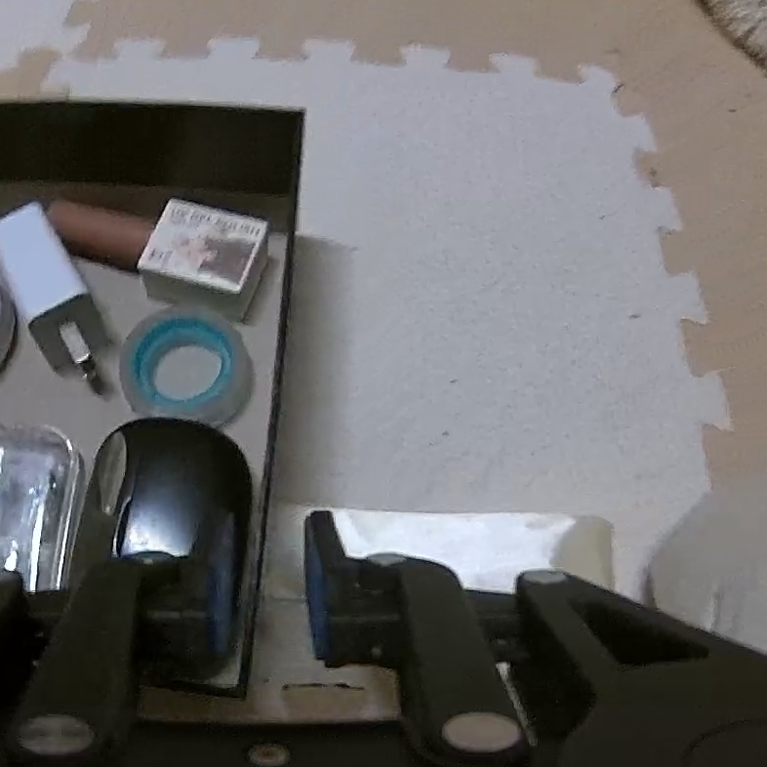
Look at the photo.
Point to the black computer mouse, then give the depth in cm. (177, 490), 20.6 cm
